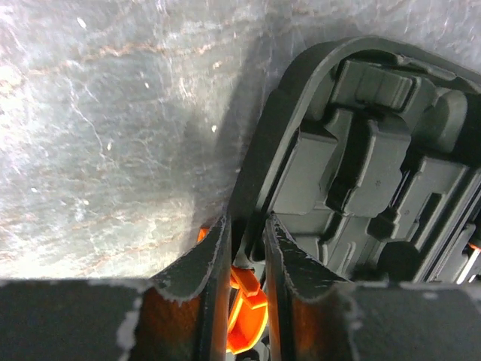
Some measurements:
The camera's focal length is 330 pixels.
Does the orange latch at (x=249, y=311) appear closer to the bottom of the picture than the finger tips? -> Yes
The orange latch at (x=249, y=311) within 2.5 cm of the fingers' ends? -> No
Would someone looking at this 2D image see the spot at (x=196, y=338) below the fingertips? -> Yes
